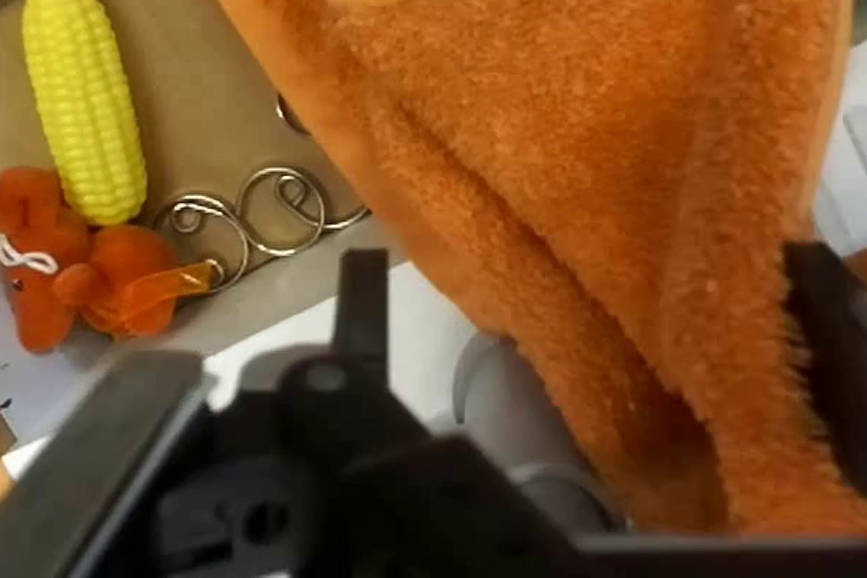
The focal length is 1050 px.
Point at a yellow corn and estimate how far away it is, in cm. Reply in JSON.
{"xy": [70, 47], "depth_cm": 37.8}
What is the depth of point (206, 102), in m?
0.392
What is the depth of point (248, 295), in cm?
36.3
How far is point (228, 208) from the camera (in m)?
0.397
